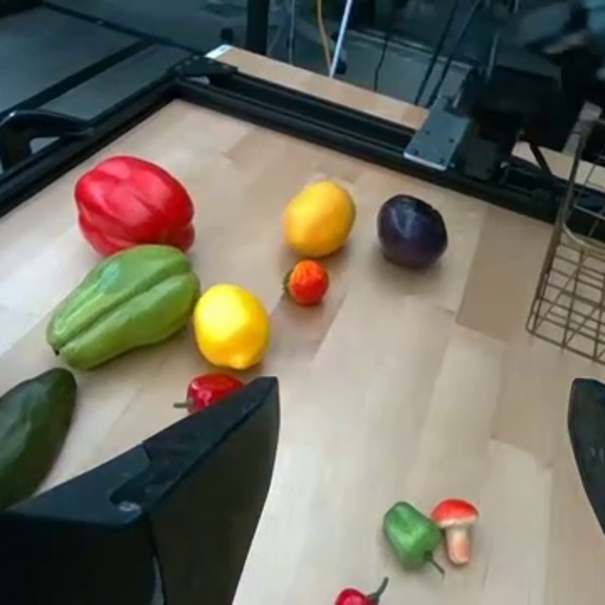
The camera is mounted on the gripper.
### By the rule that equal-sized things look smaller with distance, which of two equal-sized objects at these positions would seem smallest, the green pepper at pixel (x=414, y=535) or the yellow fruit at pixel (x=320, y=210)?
The yellow fruit

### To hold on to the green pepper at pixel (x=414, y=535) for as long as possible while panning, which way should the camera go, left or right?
Right

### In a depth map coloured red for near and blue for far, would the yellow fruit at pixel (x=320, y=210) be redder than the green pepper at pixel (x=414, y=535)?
No

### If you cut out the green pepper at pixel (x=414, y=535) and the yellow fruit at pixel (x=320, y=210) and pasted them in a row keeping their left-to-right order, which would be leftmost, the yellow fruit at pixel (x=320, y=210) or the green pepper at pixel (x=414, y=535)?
The yellow fruit

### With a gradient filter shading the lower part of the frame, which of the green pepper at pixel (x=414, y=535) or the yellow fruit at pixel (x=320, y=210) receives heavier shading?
The green pepper

